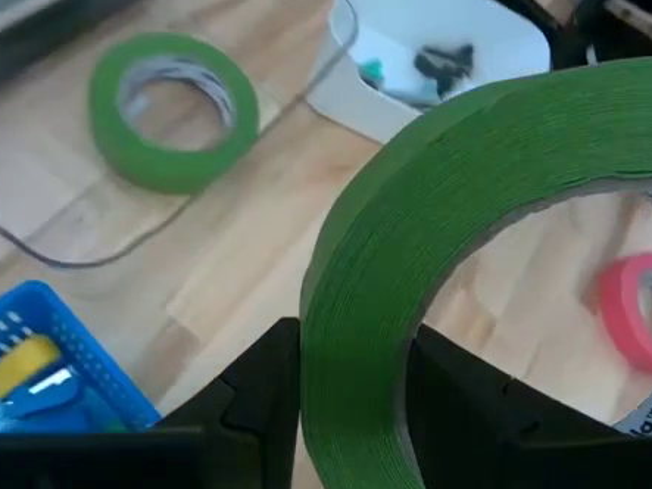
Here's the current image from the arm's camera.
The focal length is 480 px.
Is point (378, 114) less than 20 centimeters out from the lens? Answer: no
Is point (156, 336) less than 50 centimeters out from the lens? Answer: yes
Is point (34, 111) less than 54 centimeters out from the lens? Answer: yes
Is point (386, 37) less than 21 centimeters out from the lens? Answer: no
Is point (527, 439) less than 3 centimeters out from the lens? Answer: no
